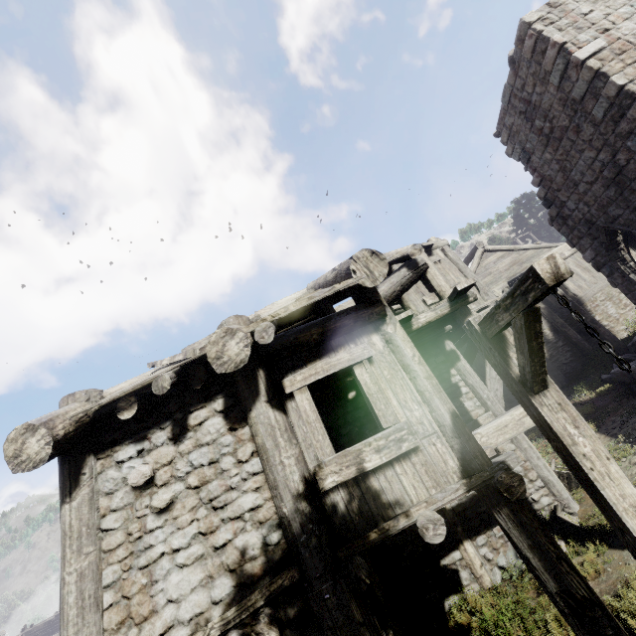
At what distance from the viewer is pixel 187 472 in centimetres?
415

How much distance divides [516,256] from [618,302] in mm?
5444

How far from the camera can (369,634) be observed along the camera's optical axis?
10.5 ft

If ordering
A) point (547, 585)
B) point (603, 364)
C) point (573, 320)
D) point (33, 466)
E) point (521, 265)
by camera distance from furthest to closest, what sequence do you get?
point (521, 265)
point (573, 320)
point (603, 364)
point (33, 466)
point (547, 585)

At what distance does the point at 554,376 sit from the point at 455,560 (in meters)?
12.5

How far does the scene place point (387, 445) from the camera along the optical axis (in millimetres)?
4039

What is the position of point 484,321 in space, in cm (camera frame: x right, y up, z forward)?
(166, -3, 316)

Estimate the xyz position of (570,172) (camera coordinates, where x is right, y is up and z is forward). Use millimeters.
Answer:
(8562, 4929, 10766)

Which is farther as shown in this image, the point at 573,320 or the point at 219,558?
the point at 573,320

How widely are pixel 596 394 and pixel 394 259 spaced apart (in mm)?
10597

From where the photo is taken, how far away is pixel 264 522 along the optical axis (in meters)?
3.78

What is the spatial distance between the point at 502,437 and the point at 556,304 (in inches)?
594

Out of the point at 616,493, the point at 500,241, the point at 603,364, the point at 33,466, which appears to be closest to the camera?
the point at 616,493

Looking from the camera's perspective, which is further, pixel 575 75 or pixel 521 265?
pixel 521 265

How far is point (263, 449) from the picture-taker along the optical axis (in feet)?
13.3

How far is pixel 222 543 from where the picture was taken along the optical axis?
12.3 ft

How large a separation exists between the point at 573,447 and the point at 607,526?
5.73 m

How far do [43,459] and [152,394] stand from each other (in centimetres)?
131

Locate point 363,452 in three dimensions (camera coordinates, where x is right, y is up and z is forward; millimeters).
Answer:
(574, -1709, 4035)

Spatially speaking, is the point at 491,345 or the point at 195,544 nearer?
the point at 491,345

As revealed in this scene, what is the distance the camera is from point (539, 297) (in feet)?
7.65

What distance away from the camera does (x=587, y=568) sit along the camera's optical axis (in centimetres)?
577

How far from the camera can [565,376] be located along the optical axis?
16047 millimetres
